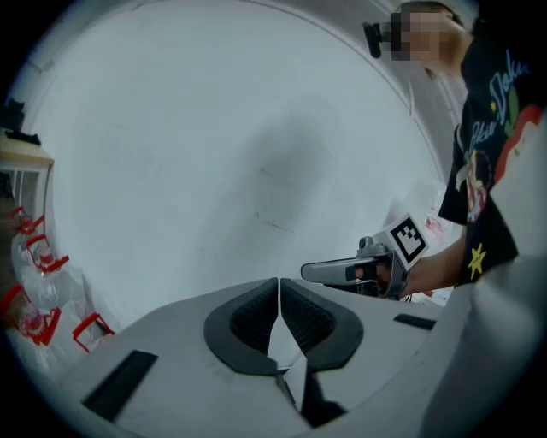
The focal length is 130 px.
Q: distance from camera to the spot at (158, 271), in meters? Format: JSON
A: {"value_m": 0.299}
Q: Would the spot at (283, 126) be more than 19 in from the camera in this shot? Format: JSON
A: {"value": false}
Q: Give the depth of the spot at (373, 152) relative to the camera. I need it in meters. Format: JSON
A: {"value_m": 0.450}
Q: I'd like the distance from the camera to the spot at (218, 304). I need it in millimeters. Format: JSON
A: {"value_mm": 63}
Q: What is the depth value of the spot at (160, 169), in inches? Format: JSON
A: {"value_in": 10.7}
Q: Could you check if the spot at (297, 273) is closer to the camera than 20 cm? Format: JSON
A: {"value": false}
